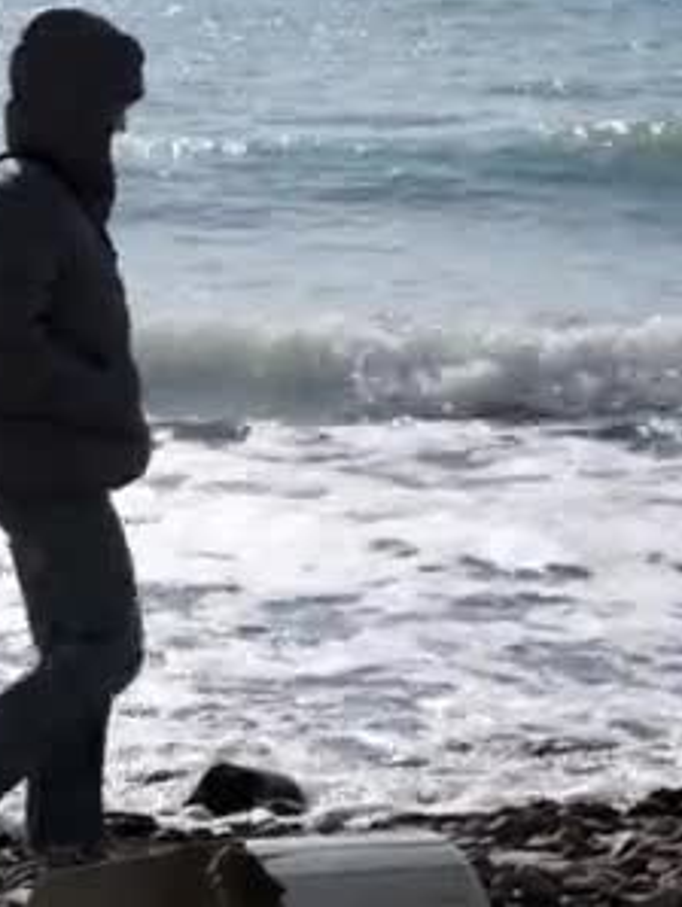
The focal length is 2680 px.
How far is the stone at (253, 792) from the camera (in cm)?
679.7
